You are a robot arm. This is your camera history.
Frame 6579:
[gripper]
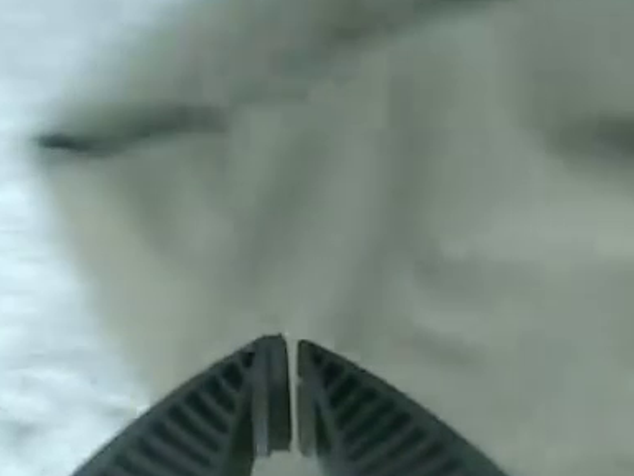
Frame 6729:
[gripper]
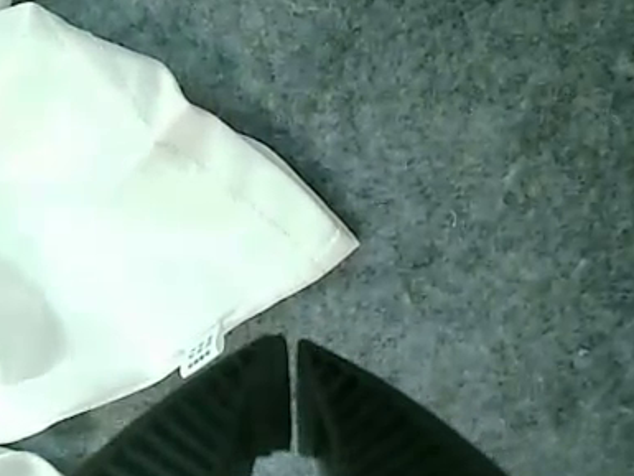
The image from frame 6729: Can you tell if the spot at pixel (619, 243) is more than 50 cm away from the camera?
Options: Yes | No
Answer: No
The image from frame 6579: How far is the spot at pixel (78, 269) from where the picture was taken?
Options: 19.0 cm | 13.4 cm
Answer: 19.0 cm
